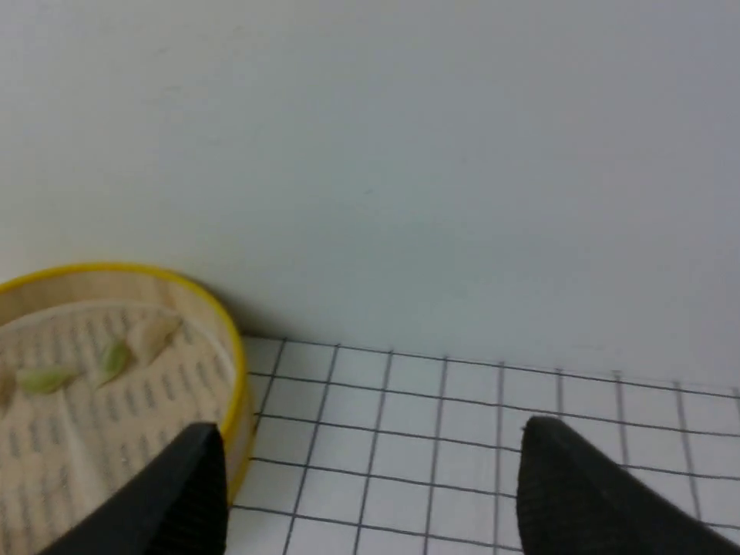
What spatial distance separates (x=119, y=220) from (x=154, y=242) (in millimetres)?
31

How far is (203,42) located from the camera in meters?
0.417

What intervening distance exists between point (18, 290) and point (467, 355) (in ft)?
1.226

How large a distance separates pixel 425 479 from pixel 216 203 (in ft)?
0.842

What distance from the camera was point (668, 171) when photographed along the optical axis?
0.444 metres

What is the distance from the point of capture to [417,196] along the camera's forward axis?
18.93 inches

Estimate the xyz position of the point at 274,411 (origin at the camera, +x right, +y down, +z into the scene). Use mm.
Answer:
(-77, 108, 557)

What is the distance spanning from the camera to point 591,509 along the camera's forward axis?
89mm

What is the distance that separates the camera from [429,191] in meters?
0.476

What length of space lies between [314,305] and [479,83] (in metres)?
0.237

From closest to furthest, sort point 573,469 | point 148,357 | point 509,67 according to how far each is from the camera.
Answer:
point 573,469 < point 509,67 < point 148,357

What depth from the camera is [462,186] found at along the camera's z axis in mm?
471

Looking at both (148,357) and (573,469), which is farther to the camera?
(148,357)

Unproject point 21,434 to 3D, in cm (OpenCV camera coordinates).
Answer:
(-25.2, 11.4, 49.5)

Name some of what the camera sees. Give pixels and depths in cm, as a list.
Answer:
- dumplings (43, 378): 52.3 cm

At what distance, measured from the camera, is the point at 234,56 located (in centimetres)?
42.1

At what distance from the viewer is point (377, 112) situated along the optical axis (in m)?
0.437

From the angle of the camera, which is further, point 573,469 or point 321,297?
point 321,297
